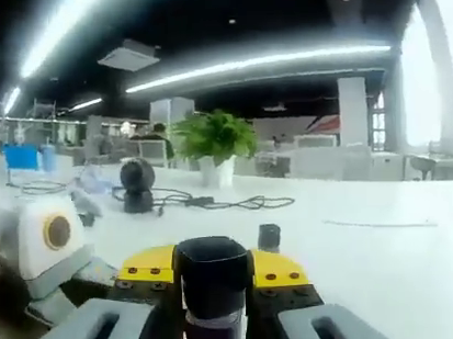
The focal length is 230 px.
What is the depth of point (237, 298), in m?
0.09
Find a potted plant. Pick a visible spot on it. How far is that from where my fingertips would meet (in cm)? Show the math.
Where the fingertips would meet: pixel (241, 233), depth ≈ 12.8 cm
Potted plant: pixel (217, 136), depth ≈ 88.5 cm
Forward = object depth - fingertip depth = 88.5 - 12.8 = 75.7 cm
Right of the fingertips ≈ -2.8 cm
Down from the fingertips ≈ -6.3 cm
Straight-line distance = sqrt(forward^2 + right^2 + down^2) = sqrt(75.7^2 + (-2.8)^2 + (-6.3)^2) = 76.0 cm
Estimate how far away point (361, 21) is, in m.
2.58
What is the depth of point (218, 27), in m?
3.14
